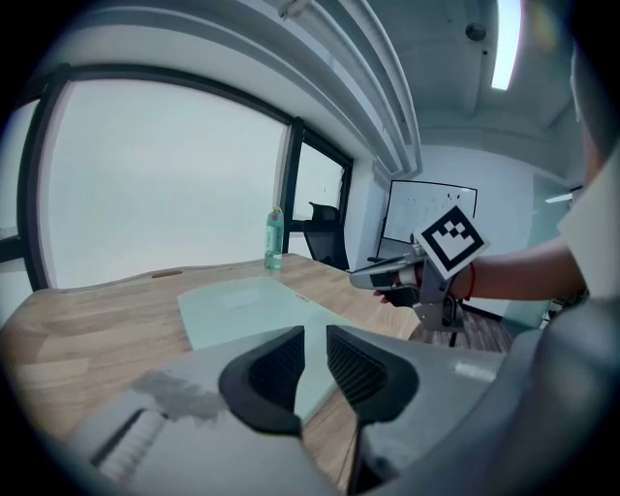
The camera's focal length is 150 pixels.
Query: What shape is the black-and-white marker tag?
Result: Square, tilted like a diamond
Query: Which one is closer to the lens, the spot at (406, 310) or the spot at (301, 272), in this image?
Result: The spot at (406, 310)
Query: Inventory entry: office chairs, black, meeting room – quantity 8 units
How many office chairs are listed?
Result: 8 units
Query: Which is nearer to us in this shot, the spot at (359, 229) or the spot at (190, 165)?
Result: The spot at (190, 165)
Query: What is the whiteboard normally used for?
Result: It is used for writing or drawing things that can be wiped off later.
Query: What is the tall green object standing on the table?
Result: It is a bottle.
Query: How far is the spot at (430, 167) located from the spot at (242, 306)?
Result: About 282.7 centimetres
Query: how far away is the spot at (242, 306) from the camera in this shot
Result: About 25.9 centimetres
